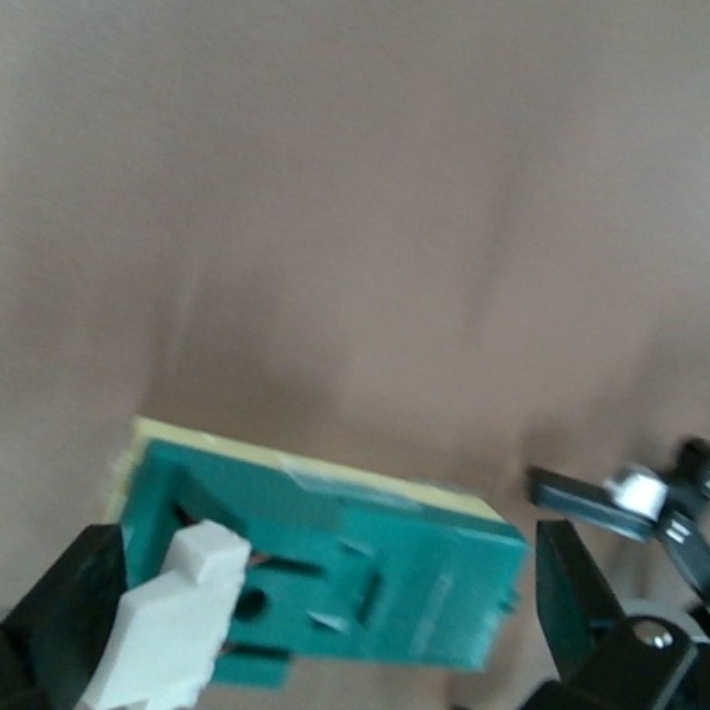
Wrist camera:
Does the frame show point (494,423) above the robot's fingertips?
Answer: Yes
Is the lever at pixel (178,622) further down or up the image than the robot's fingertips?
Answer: Down
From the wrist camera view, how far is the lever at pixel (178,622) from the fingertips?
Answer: About 44 millimeters
